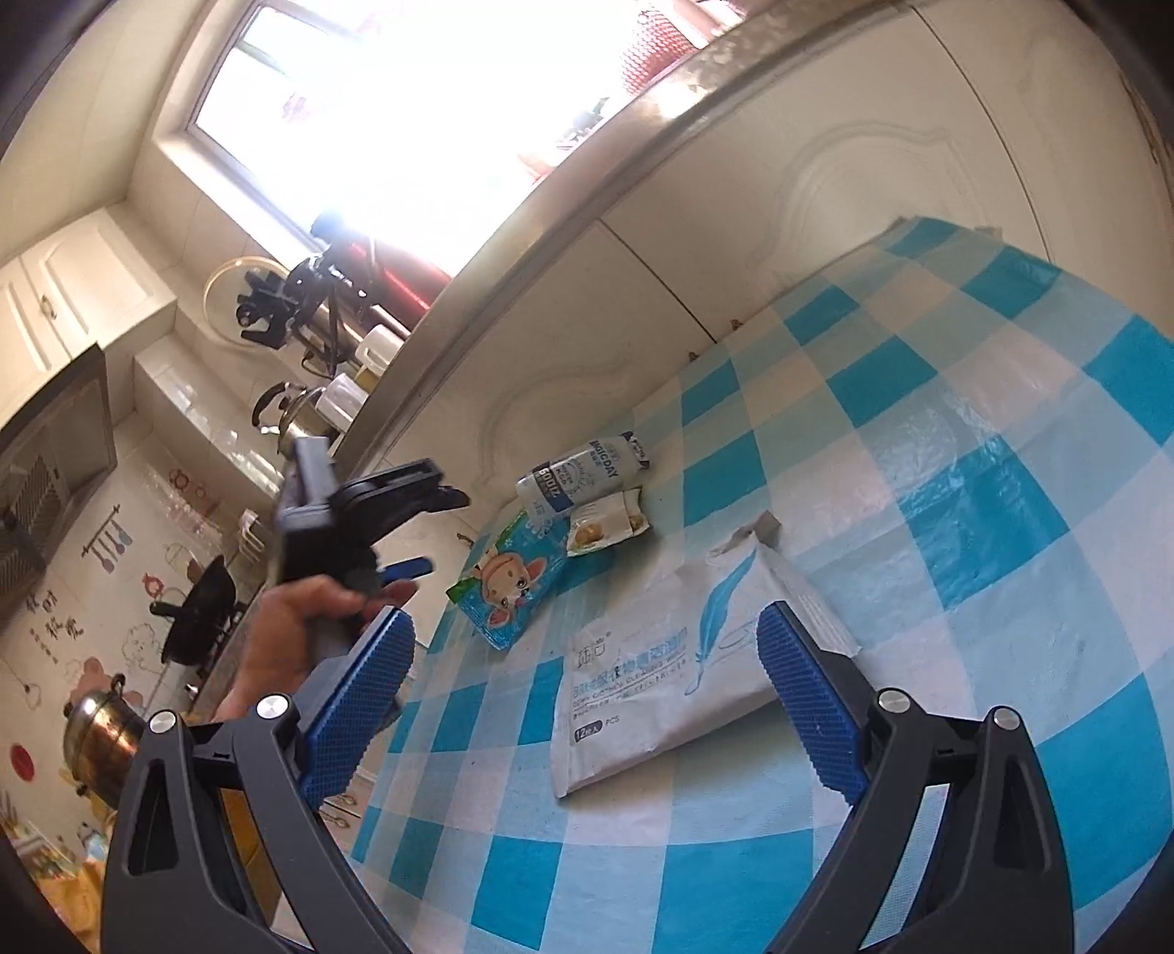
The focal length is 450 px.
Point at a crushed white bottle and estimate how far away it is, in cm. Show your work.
Position in the image: (579, 478)
Endpoints: (522, 507), (643, 448)
Apparent span = sqrt((643 - 522)**2 + (507 - 448)**2) = 135 px
Physical span ~ 9.6 cm
Depth = focal length * physical span / apparent span = 450 * 9.6 / 135 = 32.0 cm
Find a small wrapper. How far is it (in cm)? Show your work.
Position in the image: (605, 525)
Endpoints: (569, 534), (640, 510)
Apparent span = sqrt((640 - 569)**2 + (534 - 510)**2) = 75 px
Physical span ~ 4.8 cm
Depth = focal length * physical span / apparent span = 450 * 4.8 / 75 = 28.8 cm
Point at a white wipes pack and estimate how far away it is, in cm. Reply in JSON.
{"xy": [660, 661], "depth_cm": 18.1}
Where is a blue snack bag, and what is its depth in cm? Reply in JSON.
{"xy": [506, 580], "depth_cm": 33.4}
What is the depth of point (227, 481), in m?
0.991
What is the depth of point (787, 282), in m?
0.346
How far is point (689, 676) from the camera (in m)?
0.159
